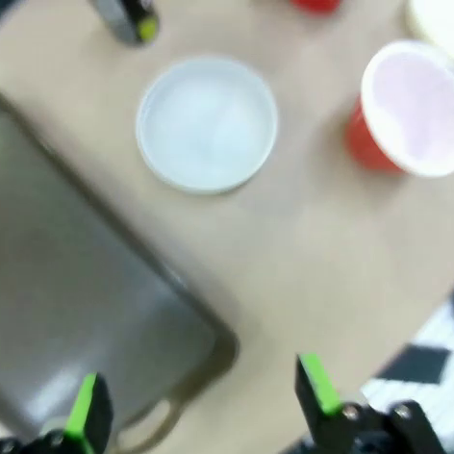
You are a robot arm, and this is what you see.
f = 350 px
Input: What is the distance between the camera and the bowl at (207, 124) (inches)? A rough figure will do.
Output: 11 in
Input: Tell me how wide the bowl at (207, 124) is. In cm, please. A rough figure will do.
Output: 12 cm
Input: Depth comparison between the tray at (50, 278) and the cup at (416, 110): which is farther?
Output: the tray
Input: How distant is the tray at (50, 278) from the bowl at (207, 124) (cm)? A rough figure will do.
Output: 20 cm
